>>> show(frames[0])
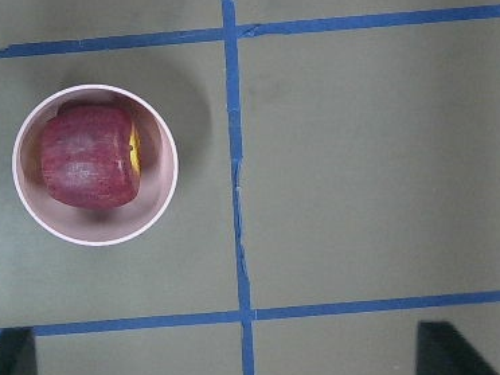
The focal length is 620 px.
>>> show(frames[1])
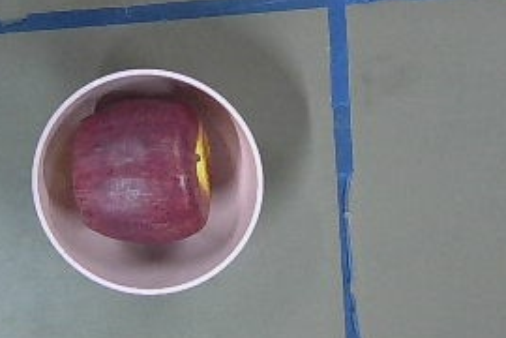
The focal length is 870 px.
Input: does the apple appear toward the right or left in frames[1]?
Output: left
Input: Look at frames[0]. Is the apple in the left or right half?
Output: left
